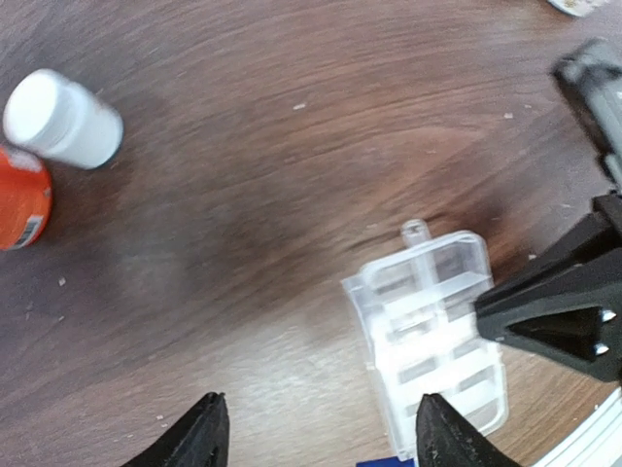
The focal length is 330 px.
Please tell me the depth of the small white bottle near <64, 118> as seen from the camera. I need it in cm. 9.5cm
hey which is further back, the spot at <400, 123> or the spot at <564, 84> the spot at <400, 123>
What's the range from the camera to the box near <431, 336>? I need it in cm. 17.0cm
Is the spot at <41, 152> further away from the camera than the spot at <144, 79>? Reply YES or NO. NO
